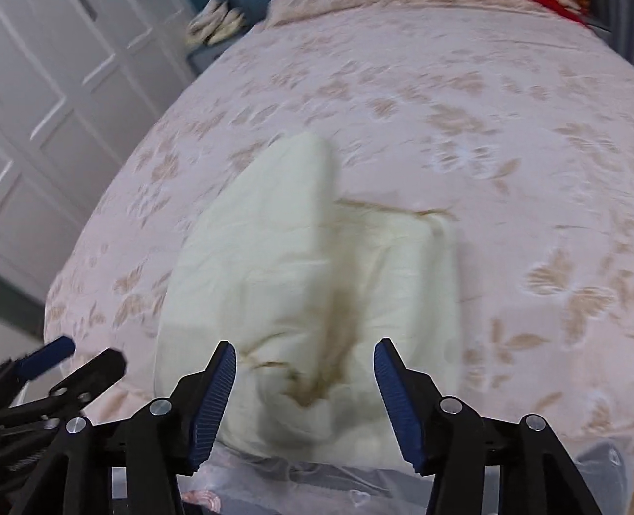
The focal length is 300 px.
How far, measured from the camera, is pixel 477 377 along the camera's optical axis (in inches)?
9.38

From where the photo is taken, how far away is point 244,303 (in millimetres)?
192

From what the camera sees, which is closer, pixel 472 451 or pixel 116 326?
pixel 472 451

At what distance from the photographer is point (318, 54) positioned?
76.8 cm

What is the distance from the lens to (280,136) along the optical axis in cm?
54.5

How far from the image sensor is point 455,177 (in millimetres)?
373

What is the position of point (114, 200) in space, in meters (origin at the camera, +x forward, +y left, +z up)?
(0.639, 0.510, 0.151)

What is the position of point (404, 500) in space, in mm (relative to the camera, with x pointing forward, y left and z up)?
(201, -83, -217)

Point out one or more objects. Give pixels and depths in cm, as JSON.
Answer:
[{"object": "garment", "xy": [302, 286], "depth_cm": 18.2}]

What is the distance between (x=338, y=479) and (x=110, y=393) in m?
0.331

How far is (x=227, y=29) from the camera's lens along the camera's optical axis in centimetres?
143.1

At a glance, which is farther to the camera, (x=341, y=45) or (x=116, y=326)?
(x=341, y=45)

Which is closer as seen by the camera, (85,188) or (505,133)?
(505,133)

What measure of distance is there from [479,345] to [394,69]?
0.618 m

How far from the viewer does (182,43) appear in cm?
153.1

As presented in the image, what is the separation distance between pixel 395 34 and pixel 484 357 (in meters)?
0.931

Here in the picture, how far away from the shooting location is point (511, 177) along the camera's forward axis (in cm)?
34.5

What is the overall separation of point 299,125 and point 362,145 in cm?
15.6
